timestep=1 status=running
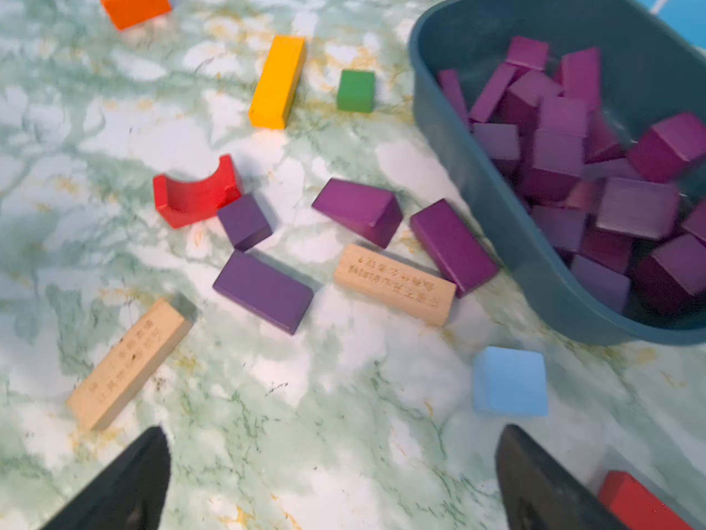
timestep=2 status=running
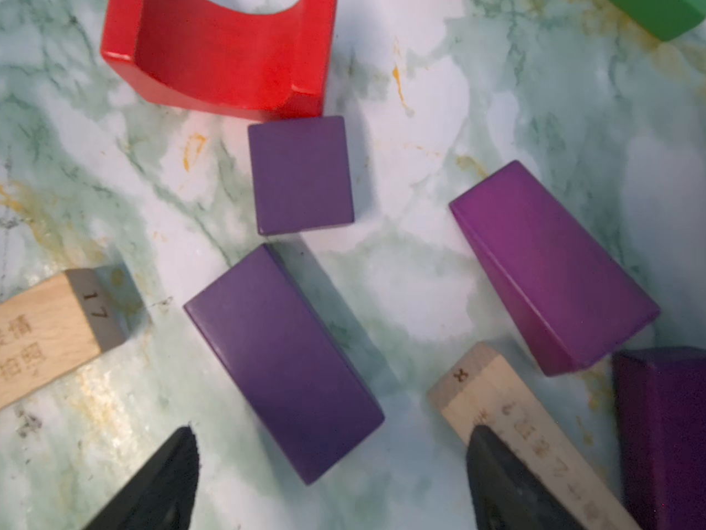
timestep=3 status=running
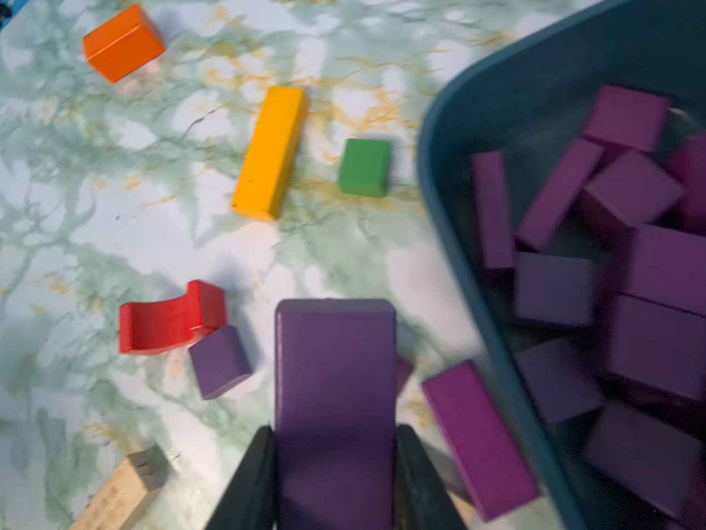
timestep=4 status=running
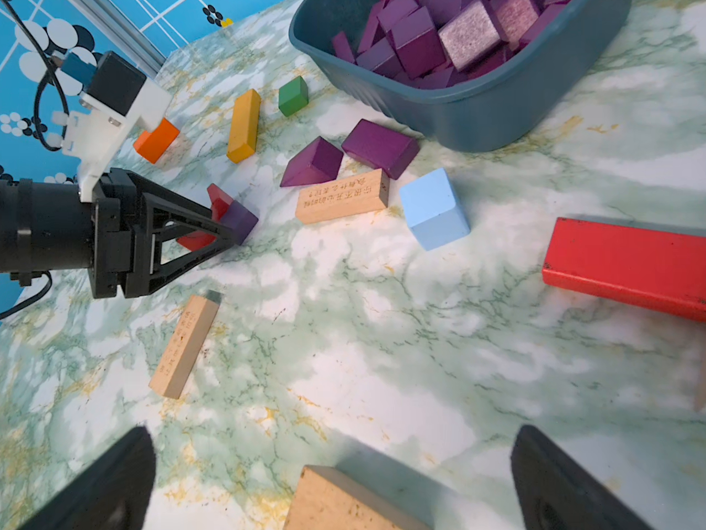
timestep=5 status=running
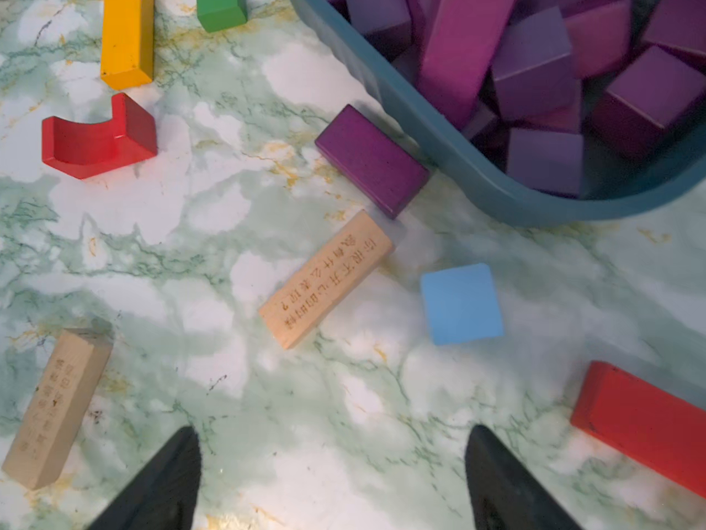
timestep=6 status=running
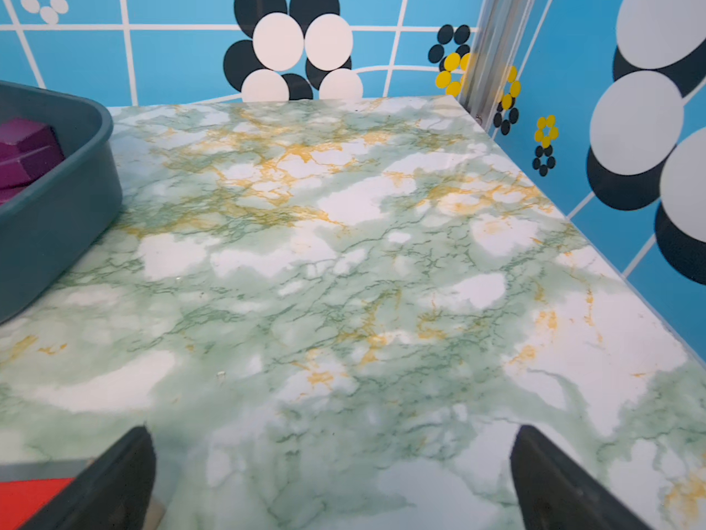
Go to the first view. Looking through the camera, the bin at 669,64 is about 25.2 cm away.
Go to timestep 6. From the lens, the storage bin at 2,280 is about 17.5 cm away.
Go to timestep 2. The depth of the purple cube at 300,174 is 10.8 cm.
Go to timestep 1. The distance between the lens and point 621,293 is 22.2 cm.
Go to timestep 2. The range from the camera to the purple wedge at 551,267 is 12.2 cm.
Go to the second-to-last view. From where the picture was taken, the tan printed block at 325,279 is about 19.1 cm away.
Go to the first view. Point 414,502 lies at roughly 21.2 cm from the camera.
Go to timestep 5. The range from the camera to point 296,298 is 19.1 cm.
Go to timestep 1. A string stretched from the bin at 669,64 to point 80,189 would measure 43.1 cm.
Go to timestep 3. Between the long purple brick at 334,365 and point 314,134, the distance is 20.7 cm.
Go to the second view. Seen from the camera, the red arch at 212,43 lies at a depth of 10.3 cm.
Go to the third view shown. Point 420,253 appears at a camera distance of 22.6 cm.
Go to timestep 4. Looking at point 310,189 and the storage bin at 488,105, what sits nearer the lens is the storage bin at 488,105.
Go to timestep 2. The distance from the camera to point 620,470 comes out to 14.4 cm.
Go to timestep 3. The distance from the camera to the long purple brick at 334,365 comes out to 8.3 cm.
